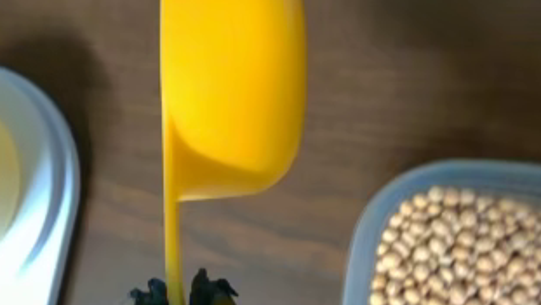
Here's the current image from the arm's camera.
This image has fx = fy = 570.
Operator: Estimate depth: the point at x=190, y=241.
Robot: 31.8 cm.
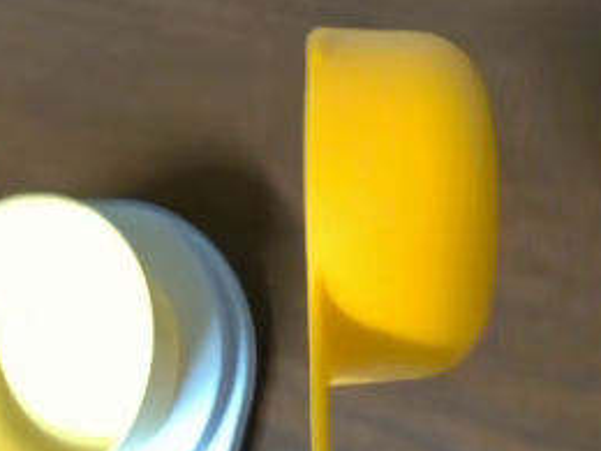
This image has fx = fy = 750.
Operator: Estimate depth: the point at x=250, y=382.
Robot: 32.1 cm.
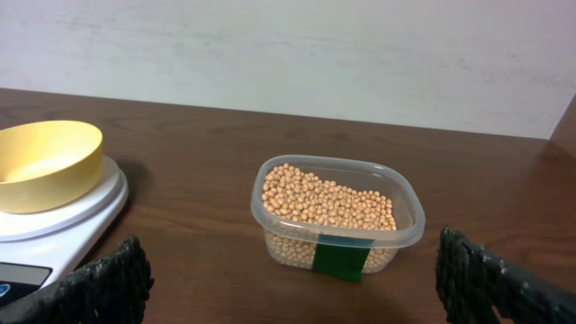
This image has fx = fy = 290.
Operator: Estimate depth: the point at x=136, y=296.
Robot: 9.0 cm.
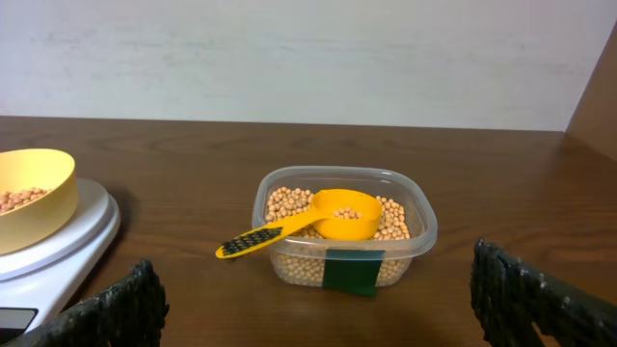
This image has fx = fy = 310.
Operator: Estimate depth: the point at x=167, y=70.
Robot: 56.1 cm.
